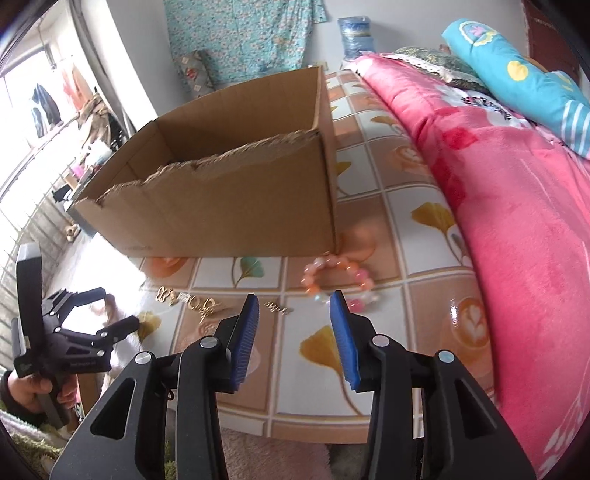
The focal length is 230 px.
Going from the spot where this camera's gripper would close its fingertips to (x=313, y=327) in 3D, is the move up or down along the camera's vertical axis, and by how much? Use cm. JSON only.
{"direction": "down", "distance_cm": 2.5}

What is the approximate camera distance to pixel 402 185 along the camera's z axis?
0.207 m

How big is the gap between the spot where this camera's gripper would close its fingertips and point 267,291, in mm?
62

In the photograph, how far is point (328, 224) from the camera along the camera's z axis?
0.160 metres

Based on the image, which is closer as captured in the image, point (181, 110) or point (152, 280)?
point (152, 280)

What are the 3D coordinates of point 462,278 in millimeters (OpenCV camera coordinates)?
(131, 27, 138)

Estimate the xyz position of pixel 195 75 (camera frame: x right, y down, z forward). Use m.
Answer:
(-0.797, -1.384, 1.352)

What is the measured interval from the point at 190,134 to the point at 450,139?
1.296 feet

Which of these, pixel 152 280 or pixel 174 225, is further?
pixel 152 280

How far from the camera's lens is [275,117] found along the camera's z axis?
0.298m

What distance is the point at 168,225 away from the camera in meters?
0.183

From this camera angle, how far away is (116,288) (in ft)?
0.761

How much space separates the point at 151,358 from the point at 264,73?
6.662 ft

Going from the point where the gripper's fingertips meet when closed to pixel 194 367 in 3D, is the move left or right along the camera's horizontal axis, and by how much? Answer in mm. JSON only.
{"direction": "left", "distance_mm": 33}

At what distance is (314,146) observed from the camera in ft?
0.359

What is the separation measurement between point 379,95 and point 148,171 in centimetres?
47.8

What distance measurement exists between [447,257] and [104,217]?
336 millimetres

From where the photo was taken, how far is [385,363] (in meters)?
0.064

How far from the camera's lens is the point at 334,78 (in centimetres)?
49.2

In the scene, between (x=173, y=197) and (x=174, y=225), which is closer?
(x=173, y=197)

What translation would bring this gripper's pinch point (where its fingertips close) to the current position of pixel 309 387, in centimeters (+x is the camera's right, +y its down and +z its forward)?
(1.0, 6.1, 0.3)

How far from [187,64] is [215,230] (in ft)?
6.431

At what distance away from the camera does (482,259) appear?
142mm

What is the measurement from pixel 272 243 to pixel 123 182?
0.855 feet

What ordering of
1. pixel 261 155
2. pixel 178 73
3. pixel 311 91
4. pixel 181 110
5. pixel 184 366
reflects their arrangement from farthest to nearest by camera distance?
pixel 178 73 > pixel 181 110 > pixel 311 91 > pixel 261 155 > pixel 184 366

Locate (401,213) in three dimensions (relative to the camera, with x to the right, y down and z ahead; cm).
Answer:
(9.9, -2.8, 18.9)

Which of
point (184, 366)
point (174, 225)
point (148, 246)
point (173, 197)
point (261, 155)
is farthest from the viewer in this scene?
point (148, 246)
